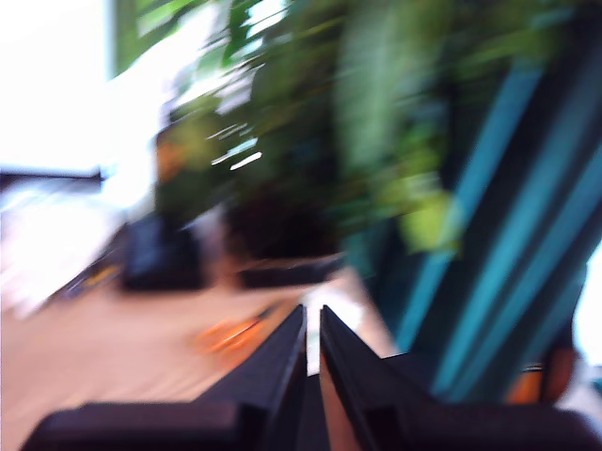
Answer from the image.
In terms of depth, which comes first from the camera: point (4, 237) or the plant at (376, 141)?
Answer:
the plant at (376, 141)
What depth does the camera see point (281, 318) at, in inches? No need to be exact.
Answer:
18 in
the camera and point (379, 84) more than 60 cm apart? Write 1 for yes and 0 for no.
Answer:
0
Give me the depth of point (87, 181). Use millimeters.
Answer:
400 mm
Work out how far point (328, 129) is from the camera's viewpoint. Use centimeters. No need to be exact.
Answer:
39 cm
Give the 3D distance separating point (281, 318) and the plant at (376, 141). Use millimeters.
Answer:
209 mm
